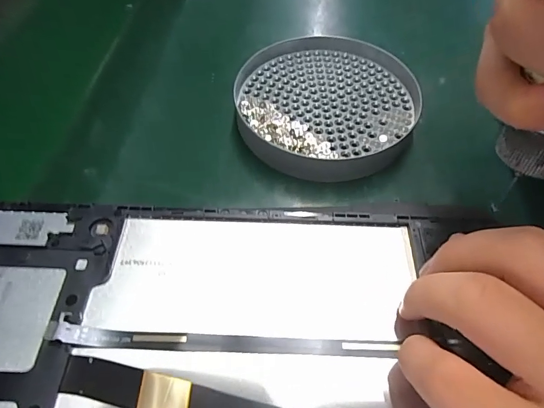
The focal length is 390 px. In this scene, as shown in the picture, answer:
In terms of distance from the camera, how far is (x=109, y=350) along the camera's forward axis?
149mm

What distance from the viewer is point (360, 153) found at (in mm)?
228

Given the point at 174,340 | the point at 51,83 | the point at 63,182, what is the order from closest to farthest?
the point at 174,340
the point at 63,182
the point at 51,83

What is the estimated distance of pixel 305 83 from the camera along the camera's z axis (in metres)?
0.262

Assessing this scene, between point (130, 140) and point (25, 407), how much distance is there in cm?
15.7

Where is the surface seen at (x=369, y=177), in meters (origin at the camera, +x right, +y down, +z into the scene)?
(0.057, -0.015, 0.229)

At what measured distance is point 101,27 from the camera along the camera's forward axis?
0.446 m

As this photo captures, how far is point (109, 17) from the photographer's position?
1.430 ft

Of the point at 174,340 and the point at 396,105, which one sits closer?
the point at 174,340

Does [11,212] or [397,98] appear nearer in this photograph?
[11,212]

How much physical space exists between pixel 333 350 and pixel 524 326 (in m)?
0.066

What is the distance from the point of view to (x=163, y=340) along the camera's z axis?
151 millimetres

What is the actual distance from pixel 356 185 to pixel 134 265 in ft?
0.419

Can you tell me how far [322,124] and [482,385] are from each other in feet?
0.544

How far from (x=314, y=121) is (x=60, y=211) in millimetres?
147

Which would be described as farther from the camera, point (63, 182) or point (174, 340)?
point (63, 182)

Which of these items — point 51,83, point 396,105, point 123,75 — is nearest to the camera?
point 396,105

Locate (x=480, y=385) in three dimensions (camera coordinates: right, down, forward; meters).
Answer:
(0.058, 0.051, 0.110)

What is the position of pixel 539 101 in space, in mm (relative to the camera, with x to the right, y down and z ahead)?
(79, -30, 115)

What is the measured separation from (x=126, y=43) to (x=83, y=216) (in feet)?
0.589

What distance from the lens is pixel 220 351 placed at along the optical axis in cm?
14.9

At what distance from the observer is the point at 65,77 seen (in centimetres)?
49.1

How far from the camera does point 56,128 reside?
523 millimetres
